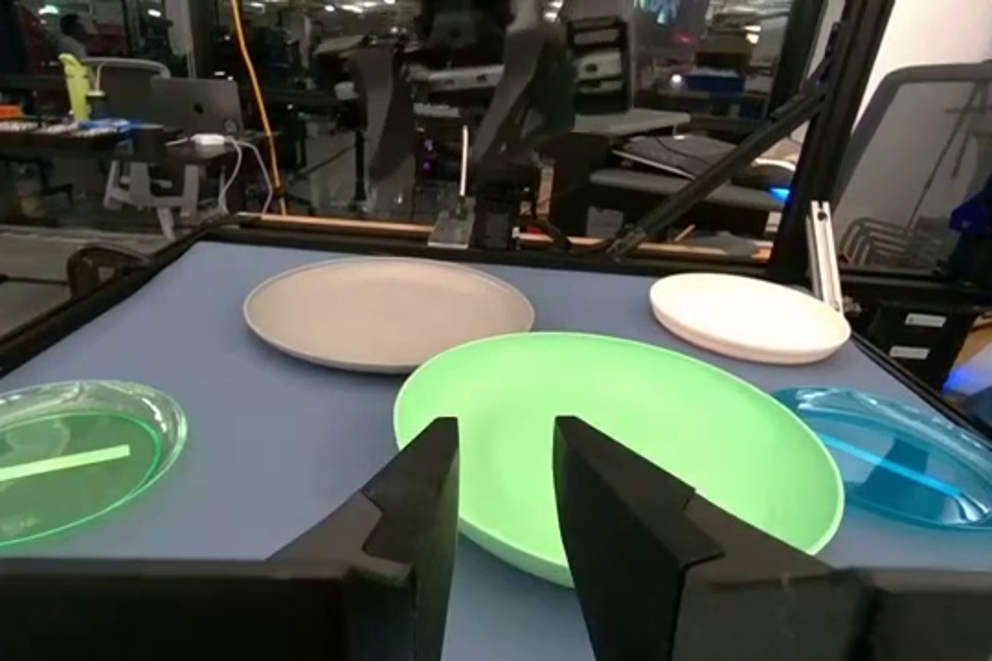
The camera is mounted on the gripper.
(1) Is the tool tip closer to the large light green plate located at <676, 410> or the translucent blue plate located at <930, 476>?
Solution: closer: the large light green plate
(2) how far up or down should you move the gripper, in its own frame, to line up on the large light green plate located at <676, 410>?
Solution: down by 14.1 cm
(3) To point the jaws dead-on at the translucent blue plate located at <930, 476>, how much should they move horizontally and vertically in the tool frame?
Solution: right by 30.6 cm and down by 16.2 cm
